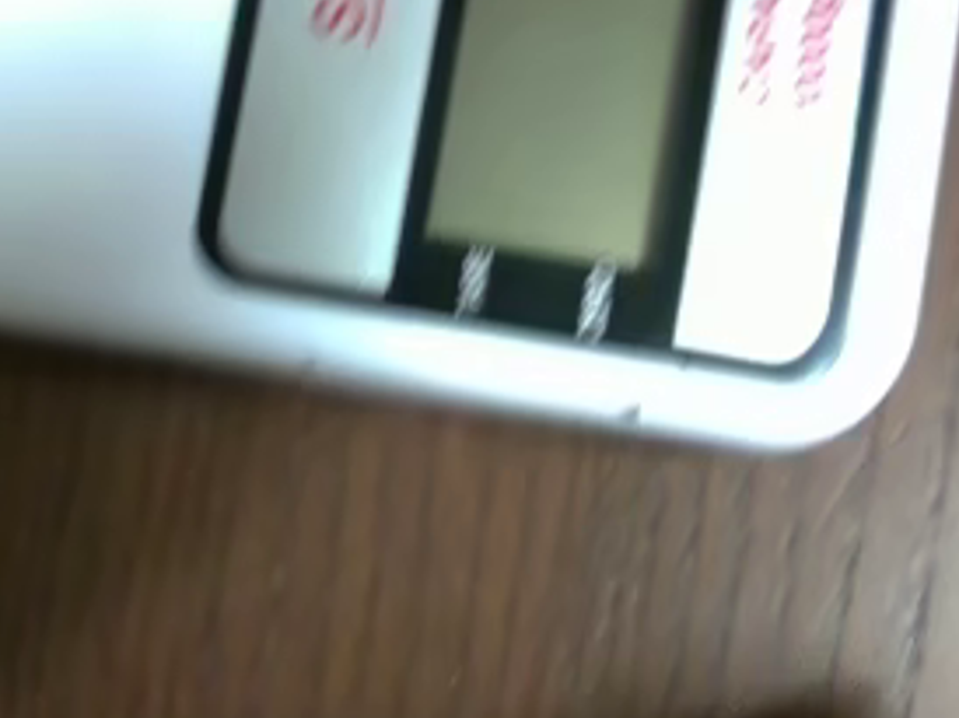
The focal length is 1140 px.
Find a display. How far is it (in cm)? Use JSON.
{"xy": [572, 71], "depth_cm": 9.9}
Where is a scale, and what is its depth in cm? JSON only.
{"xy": [418, 96], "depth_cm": 9.9}
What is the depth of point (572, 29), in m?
0.10
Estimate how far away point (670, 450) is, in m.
0.11
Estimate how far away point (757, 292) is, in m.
0.10
